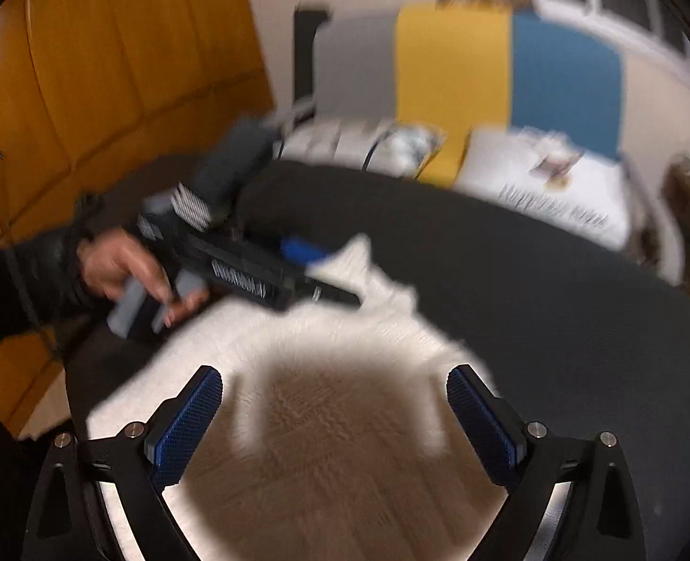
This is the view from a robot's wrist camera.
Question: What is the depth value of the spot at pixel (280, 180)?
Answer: 47.4 centimetres

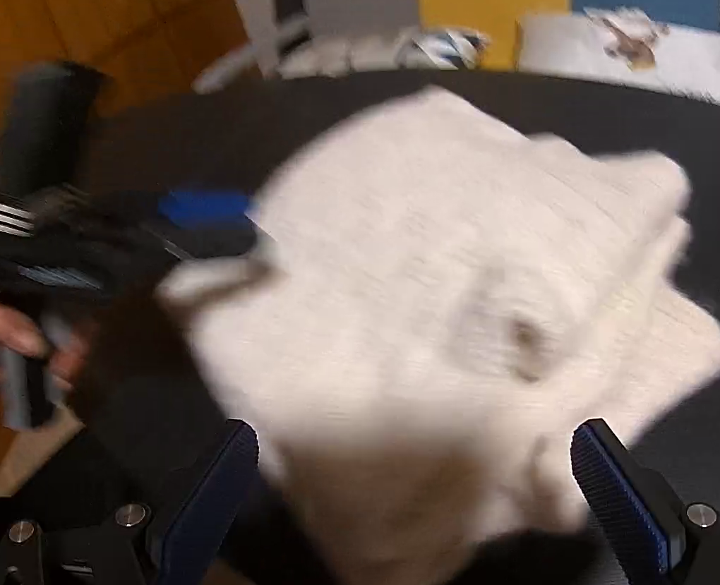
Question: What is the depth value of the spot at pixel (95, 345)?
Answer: 33.2 centimetres

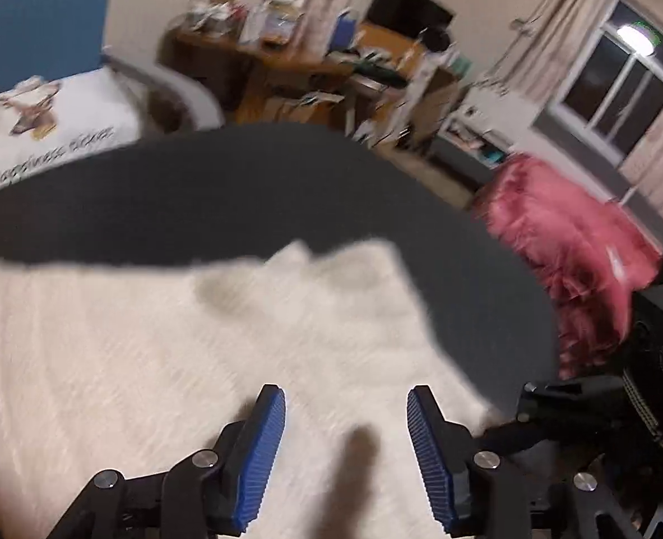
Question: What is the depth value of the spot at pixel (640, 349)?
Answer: 12.1 centimetres

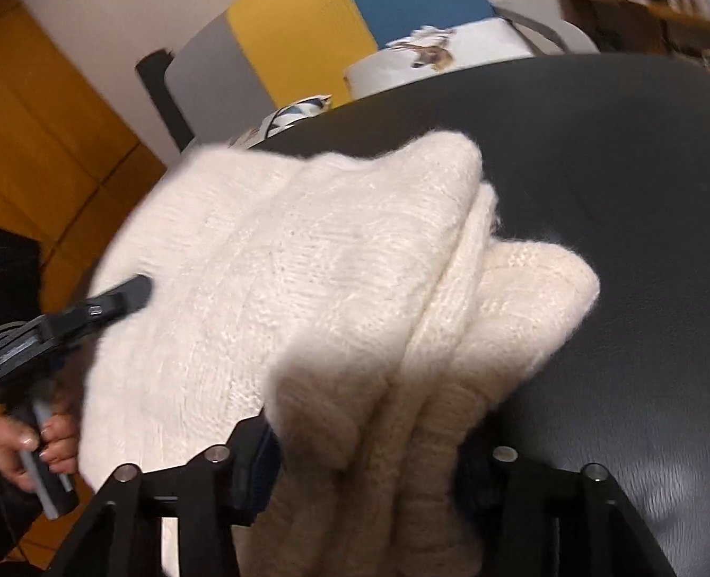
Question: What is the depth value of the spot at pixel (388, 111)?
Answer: 34.2 centimetres

